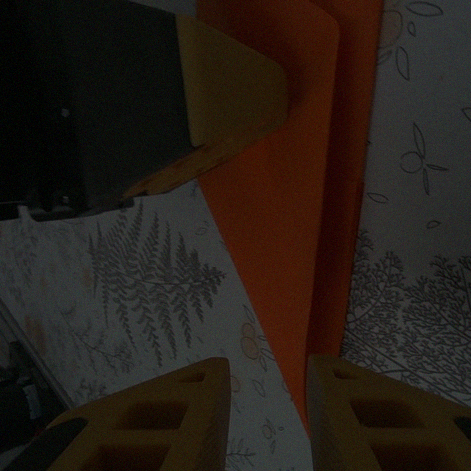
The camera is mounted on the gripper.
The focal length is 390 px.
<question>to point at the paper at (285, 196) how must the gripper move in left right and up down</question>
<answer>right: 6 mm, up: 20 mm</answer>
